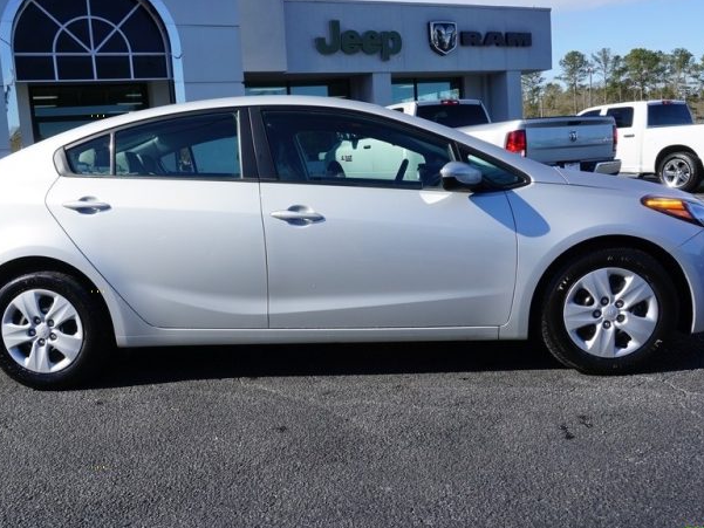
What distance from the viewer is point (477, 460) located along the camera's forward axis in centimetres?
299

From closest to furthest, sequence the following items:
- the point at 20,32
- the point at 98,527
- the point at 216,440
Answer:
the point at 98,527 → the point at 216,440 → the point at 20,32

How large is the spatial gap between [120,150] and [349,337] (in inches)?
66.6

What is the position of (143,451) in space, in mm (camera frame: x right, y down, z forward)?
(-956, 857, 3117)

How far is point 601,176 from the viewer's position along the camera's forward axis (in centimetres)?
414

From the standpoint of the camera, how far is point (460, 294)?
3.77 m

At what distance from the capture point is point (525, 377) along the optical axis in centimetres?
393

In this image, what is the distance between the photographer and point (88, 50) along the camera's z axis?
523 inches

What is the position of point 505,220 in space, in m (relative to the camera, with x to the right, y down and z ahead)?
(0.84, -0.24, 3.73)

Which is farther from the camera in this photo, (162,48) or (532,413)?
(162,48)

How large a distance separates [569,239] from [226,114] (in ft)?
6.72

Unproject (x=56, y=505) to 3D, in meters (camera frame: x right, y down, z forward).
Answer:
(-1.16, 0.95, 2.67)

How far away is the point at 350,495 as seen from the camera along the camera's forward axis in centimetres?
272

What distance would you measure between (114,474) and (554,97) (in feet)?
250

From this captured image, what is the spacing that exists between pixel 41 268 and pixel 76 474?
1.35 m

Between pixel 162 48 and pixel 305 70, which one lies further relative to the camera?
pixel 305 70

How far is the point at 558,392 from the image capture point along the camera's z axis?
12.2 feet

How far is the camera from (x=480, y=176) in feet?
12.0

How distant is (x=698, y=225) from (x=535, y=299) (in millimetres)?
1021

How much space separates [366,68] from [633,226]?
1606 cm

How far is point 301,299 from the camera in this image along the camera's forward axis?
375 centimetres

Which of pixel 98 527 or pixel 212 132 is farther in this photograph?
pixel 212 132

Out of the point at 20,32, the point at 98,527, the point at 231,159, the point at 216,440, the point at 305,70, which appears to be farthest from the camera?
the point at 305,70
